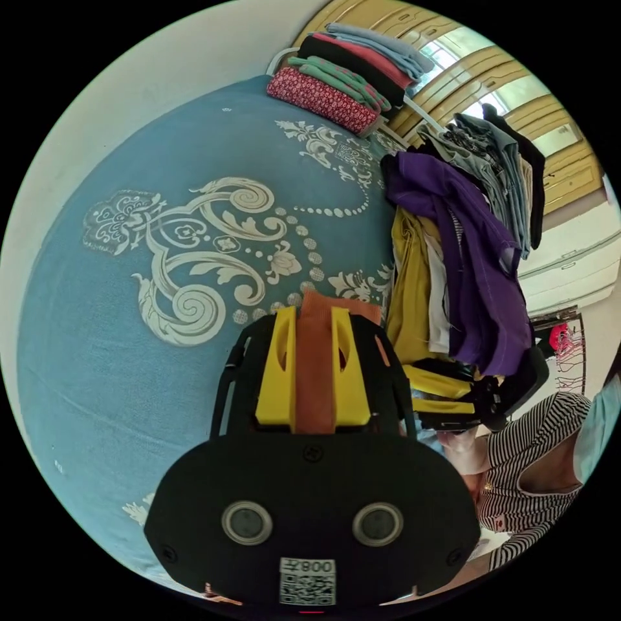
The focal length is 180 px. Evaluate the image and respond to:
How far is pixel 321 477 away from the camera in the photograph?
4.0 cm

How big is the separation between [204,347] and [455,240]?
30.7cm

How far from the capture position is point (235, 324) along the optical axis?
17.5cm

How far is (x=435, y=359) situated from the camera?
0.21 m

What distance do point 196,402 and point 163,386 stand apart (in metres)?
0.04

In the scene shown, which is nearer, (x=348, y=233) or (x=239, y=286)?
(x=239, y=286)

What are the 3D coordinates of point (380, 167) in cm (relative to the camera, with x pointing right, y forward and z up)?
(18.3, 37.5, 40.2)

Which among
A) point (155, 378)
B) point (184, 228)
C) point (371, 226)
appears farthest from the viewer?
point (371, 226)

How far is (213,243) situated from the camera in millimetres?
178

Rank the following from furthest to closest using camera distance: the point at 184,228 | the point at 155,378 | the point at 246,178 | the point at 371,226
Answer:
the point at 371,226 > the point at 246,178 > the point at 184,228 > the point at 155,378

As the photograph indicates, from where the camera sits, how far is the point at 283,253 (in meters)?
0.21

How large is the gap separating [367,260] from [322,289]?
10.2 centimetres

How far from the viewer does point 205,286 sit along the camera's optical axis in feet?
0.55

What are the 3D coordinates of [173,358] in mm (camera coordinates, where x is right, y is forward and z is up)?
(-134, 141, -40)

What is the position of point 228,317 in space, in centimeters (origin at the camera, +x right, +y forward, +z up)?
(-8.7, 17.3, -0.1)

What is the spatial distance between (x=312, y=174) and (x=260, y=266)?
0.705 ft

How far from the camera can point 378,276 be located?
0.890 feet

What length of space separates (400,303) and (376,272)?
0.07 meters

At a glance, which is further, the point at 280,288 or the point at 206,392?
the point at 280,288

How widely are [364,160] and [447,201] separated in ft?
1.01

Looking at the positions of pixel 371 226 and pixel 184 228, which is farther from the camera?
pixel 371 226

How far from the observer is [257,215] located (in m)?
0.21

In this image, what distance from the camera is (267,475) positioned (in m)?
0.04
